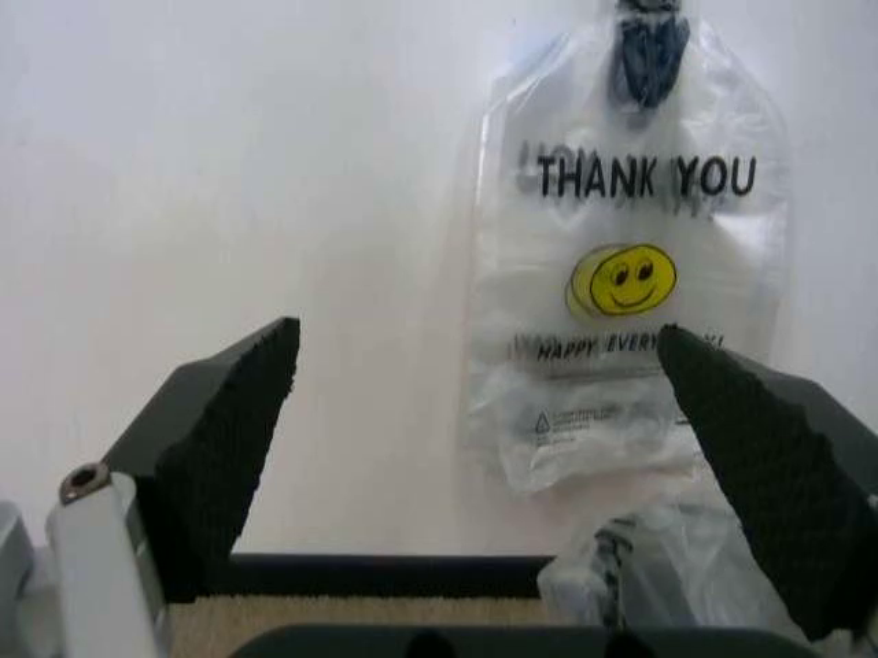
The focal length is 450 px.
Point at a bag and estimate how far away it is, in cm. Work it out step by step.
Pixel: (633, 192)
Endpoints: (475, 239), (782, 254)
Size in the image = sqrt((782 - 475)**2 + (254 - 239)**2) = 307 px
Physical size ~ 33.1 cm
Depth = focal length * physical size / size in the image = 450 * 33.1 / 307 = 48.5 cm
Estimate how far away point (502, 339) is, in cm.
46.6
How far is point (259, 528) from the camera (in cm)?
58.4
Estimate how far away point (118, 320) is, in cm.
50.4
